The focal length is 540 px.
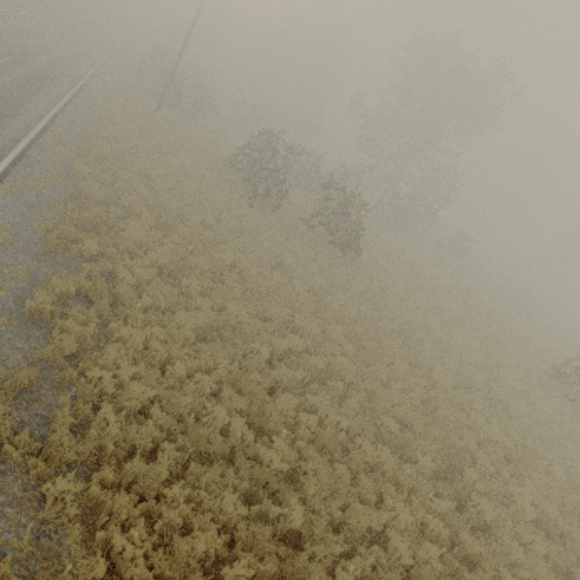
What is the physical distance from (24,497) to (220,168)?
25450mm

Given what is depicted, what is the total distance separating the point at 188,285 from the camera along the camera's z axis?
1542 cm

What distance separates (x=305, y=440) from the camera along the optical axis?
1138 cm

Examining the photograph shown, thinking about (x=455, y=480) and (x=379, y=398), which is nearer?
(x=455, y=480)

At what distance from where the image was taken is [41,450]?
7748mm

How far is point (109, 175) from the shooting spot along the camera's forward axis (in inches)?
772

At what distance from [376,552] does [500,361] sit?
15.8m

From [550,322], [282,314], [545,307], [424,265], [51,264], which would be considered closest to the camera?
[51,264]

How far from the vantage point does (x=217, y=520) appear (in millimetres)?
8281

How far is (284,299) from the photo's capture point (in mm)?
16912

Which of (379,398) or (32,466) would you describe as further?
(379,398)

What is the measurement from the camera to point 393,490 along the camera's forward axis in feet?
35.5

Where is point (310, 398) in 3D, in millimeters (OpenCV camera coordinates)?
(477, 2623, 12863)

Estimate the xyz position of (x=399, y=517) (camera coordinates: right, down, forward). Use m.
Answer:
(2.04, 4.29, 10.08)

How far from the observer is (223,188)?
89.3ft

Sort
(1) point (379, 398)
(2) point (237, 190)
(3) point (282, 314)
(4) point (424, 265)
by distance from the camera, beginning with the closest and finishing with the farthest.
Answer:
1. (1) point (379, 398)
2. (3) point (282, 314)
3. (2) point (237, 190)
4. (4) point (424, 265)

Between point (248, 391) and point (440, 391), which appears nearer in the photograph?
point (248, 391)

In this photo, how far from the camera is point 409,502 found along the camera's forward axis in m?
11.5

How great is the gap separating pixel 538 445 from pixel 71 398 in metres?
13.8

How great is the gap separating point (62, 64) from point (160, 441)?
1368 inches

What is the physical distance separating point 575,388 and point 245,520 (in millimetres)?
21730
